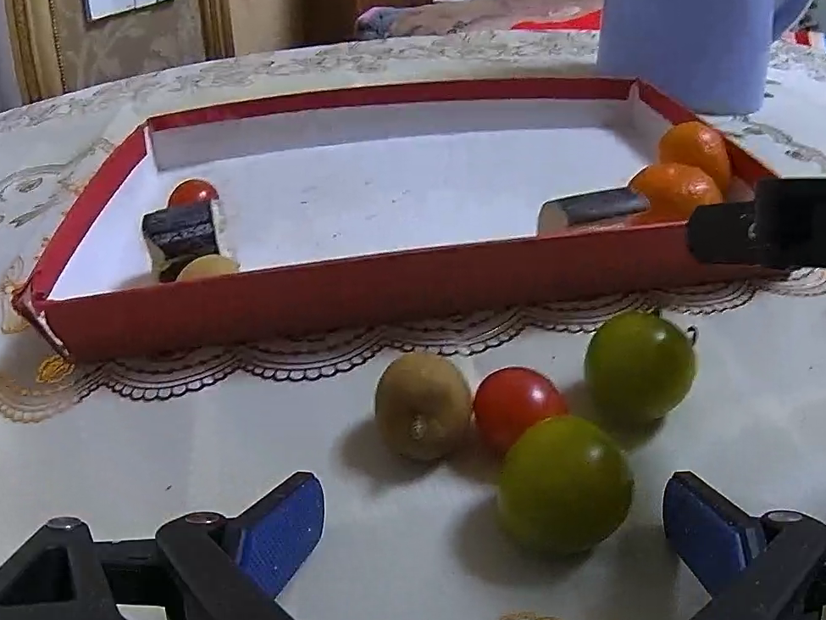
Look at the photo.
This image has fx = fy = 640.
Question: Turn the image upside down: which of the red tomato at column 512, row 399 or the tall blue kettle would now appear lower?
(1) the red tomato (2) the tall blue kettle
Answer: 2

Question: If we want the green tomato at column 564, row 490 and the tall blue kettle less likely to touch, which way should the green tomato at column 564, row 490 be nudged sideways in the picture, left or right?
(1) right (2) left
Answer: 2

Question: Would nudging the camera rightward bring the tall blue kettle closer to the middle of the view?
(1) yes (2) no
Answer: 1

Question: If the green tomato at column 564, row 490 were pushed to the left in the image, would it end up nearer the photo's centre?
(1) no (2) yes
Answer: 2

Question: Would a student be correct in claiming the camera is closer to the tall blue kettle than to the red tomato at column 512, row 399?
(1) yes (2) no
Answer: 2

